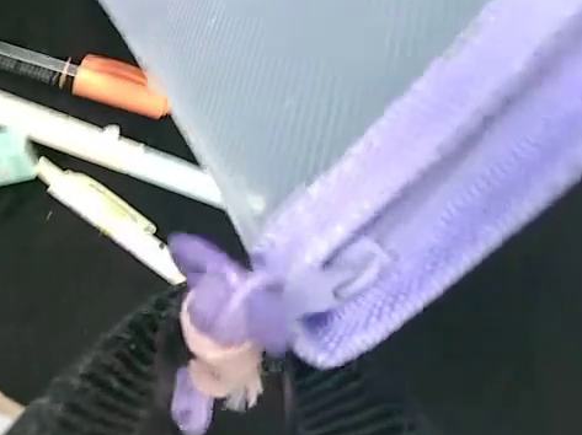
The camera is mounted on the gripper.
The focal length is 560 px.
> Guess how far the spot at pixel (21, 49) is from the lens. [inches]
Somewhere near 9.2 in.
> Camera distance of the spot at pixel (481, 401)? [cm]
31.7 cm or so.
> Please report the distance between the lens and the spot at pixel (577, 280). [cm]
Roughly 31.9 cm from the viewpoint.
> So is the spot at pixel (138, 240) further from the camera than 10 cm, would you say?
Yes.
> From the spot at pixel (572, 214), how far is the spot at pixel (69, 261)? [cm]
Just about 26.1 cm.
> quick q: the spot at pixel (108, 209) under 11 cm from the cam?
No.
